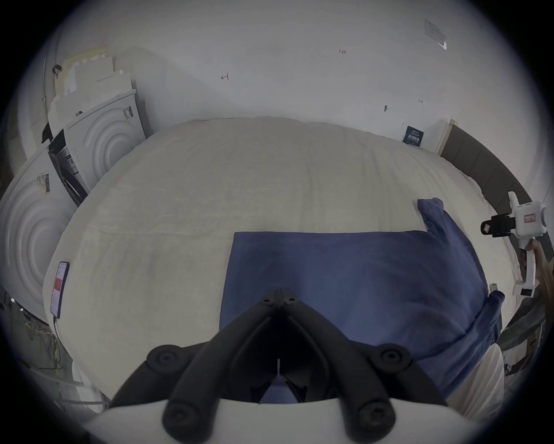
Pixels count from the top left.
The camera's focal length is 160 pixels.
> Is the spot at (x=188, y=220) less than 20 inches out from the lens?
yes
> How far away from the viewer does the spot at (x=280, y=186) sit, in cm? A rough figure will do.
Estimated at 35 centimetres.
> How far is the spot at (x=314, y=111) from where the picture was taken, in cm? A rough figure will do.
That's 80 centimetres.
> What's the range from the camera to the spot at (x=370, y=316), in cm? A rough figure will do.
18 centimetres from the camera.
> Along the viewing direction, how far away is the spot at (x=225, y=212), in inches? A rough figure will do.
It's about 12 inches away.
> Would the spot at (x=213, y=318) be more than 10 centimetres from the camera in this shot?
yes
